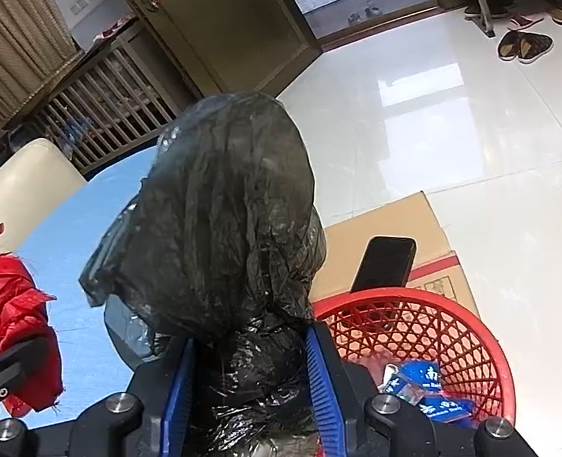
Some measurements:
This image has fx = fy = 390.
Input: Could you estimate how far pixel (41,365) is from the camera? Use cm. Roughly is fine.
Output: 17 centimetres.
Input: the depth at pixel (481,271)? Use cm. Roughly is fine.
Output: 91 centimetres.
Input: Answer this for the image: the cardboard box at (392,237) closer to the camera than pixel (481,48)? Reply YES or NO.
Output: YES.
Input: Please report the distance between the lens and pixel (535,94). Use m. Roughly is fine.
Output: 1.20 metres.
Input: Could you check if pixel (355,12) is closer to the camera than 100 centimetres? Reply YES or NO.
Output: NO.
